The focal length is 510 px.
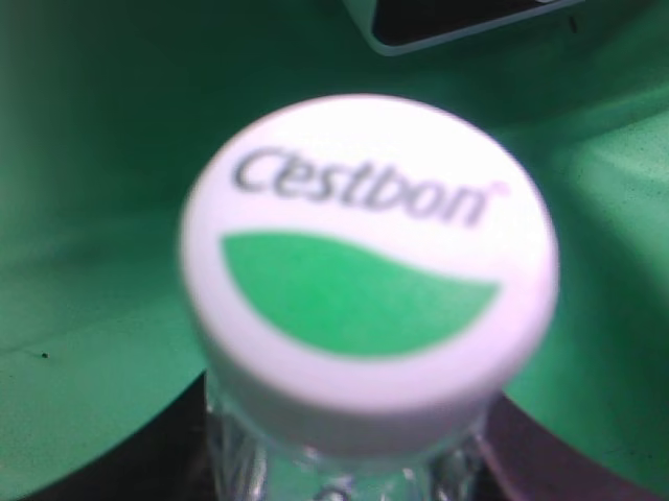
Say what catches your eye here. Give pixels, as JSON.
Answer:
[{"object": "water bottle", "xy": [367, 262]}]

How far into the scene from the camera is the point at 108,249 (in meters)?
0.367

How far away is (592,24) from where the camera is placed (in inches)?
19.40

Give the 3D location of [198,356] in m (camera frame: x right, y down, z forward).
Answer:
(-0.091, 0.082, 0.343)

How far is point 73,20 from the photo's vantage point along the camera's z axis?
447 millimetres

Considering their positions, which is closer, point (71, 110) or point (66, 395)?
point (66, 395)

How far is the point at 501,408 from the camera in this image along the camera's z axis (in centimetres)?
8.4

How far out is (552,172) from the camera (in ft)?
1.386

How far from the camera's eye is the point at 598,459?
1.104 ft

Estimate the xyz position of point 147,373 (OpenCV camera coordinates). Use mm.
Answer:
(-121, 91, 336)

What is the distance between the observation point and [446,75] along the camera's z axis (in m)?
0.456

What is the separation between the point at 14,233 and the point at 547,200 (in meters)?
0.398

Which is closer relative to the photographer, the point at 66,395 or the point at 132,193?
the point at 66,395

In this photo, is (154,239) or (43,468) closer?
(43,468)

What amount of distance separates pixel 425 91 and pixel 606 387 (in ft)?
0.884

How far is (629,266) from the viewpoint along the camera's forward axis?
1.292 ft

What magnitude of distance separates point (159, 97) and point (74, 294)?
0.563 feet

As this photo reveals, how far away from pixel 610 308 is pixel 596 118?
17.0 centimetres
